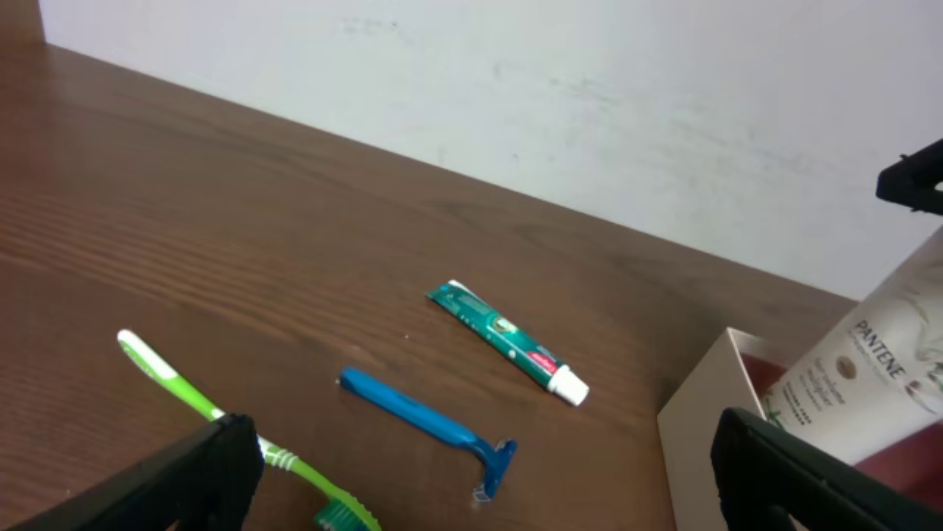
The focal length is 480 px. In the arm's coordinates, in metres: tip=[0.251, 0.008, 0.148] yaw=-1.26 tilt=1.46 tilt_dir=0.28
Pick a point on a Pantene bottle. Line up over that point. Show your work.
Pantene bottle: pixel (864, 375)
Spot straight below the gripper: below the picture
Gap right in the picture ≈ 0.208 m
Gap up in the picture ≈ 0.104 m
Picture right, in the arm's axes = (cos(yaw), sin(yaw)) = (cos(-1.26), sin(-1.26)) = (0.306, -0.952)
Picture up, in the arm's axes = (-sin(yaw), cos(yaw)) = (0.952, 0.306)
Move = gap right × picture right + gap up × picture up = 0.208 × (0.306, -0.952) + 0.104 × (0.952, 0.306) = (0.163, -0.166) m
Goal = tip + move = (0.251, 0.008) + (0.163, -0.166) = (0.414, -0.158) m
Length of the move = √(0.163² + (-0.166)²) = 0.233 m
Lined up already (within 0.02 m)? 0.233 ≥ 0.02, so no
